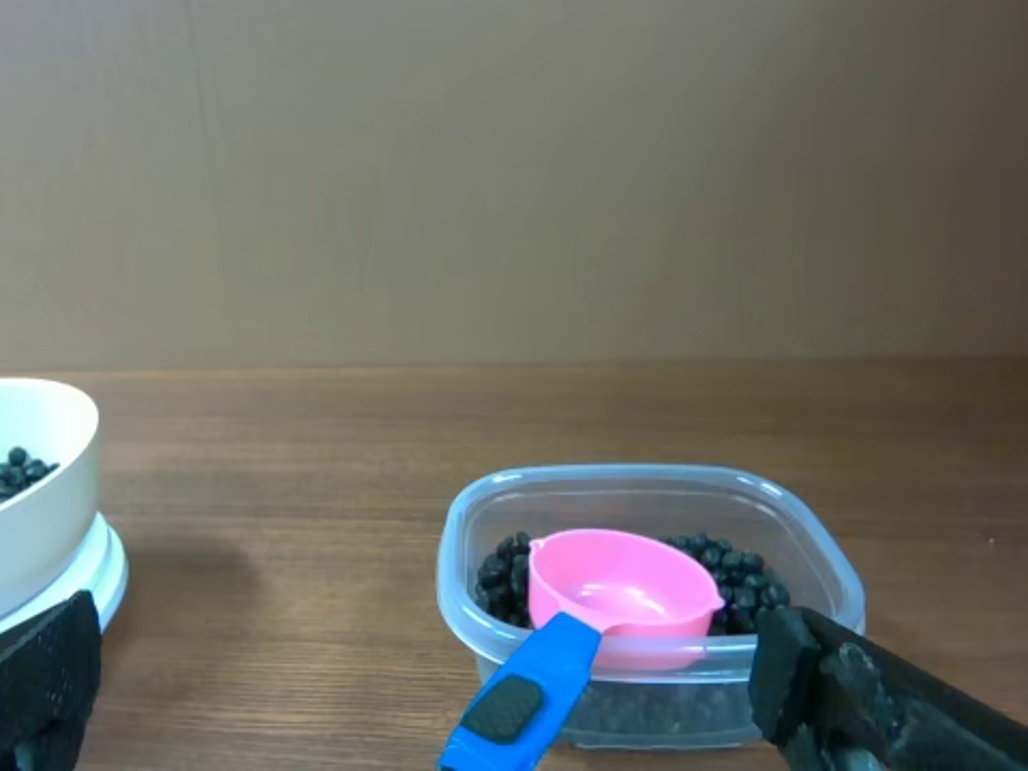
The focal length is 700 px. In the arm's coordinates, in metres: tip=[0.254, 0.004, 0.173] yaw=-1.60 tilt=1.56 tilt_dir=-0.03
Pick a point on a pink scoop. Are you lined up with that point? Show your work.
Pink scoop: at (613, 579)
Going straight down, the gripper lands: below the picture
Error right in the picture ~ 0.071 m
Error up in the picture ~ 0.170 m
Picture right, in the arm's axes = (cos(yaw), sin(yaw)) = (cos(-1.60), sin(-1.60)) = (-0.029, -1.000)
Picture up, in the arm's axes = (-sin(yaw), cos(yaw)) = (1.000, -0.029)
Move = error right * picture right + error up * picture up = 0.071 * (-0.029, -1.000) + 0.170 * (1.000, -0.029) = (0.168, -0.076) m
Target = tip + move = (0.254, 0.004) + (0.168, -0.076) = (0.422, -0.072) m
Distance to move = sqrt(0.168**2 + (-0.076)**2) = 0.184 m
Lined up (within 0.02 m)? 0.184 >= 0.02, so no
